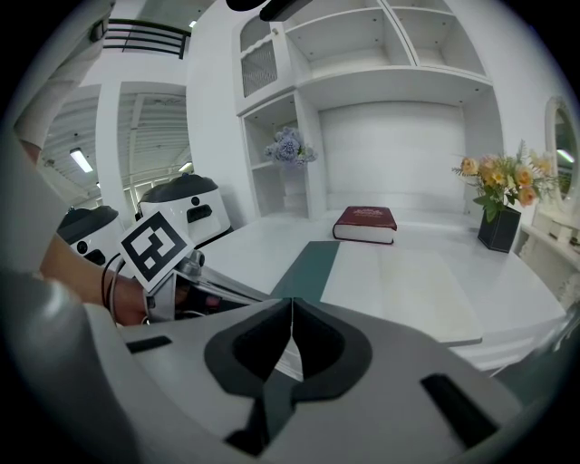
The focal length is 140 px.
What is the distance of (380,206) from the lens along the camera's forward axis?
1.922 ft

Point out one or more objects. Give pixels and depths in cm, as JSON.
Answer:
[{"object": "notebook", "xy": [399, 281], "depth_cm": 19.2}, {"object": "red book", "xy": [366, 223], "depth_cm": 33.4}, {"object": "teal strip", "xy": [313, 267], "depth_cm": 27.3}]

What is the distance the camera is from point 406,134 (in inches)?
16.44

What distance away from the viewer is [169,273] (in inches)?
3.73

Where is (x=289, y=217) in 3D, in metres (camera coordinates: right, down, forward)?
(-0.015, -0.063, 0.617)

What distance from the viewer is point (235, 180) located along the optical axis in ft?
3.254

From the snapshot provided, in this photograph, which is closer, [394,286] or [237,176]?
[394,286]

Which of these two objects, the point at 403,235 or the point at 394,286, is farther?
the point at 403,235

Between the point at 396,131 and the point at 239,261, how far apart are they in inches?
31.11

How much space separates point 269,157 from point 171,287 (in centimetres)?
45.2

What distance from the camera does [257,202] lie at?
641 mm

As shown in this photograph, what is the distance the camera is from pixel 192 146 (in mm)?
1134

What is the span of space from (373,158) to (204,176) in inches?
56.71

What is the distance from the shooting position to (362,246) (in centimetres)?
31.5

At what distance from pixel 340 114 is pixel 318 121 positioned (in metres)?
0.112

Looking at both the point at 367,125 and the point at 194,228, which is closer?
the point at 367,125

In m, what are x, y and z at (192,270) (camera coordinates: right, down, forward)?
(-0.110, 0.043, 0.128)

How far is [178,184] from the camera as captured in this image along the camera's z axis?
621mm
